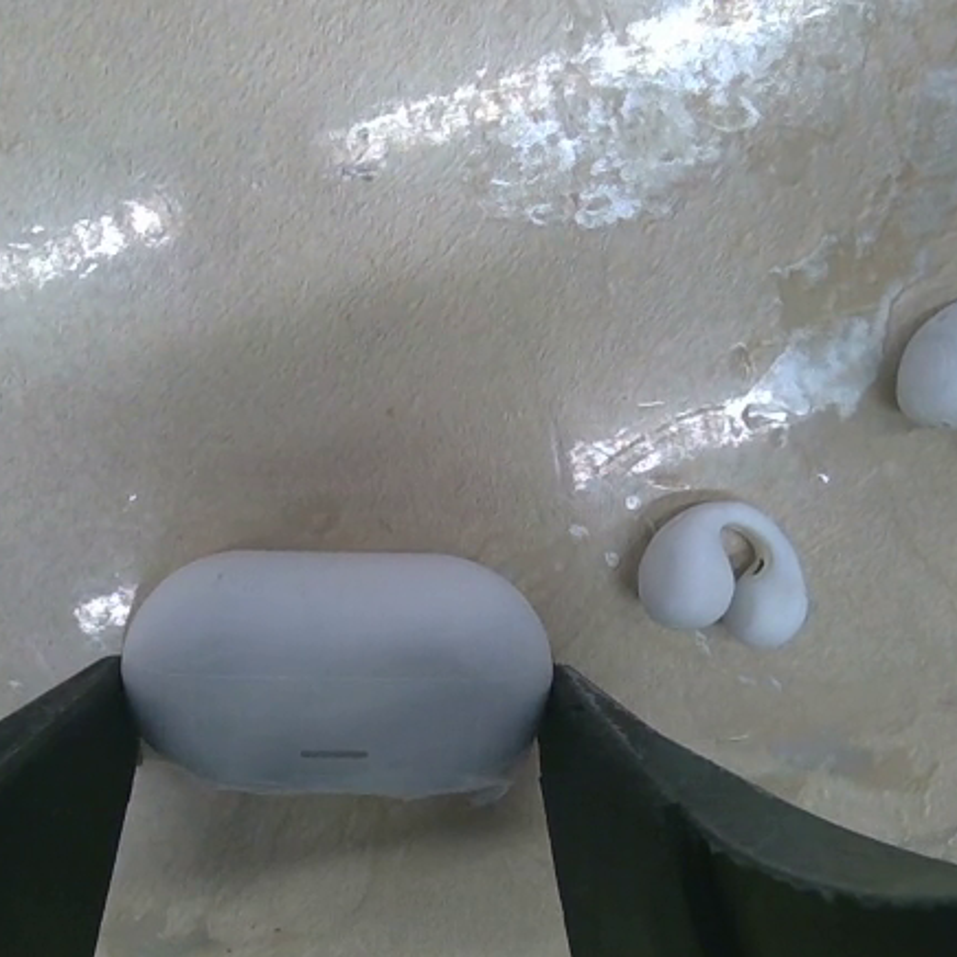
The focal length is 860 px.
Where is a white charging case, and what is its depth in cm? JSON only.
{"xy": [387, 674], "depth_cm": 12.4}
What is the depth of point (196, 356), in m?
0.136
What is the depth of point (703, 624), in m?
0.135
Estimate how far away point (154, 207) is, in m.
0.129
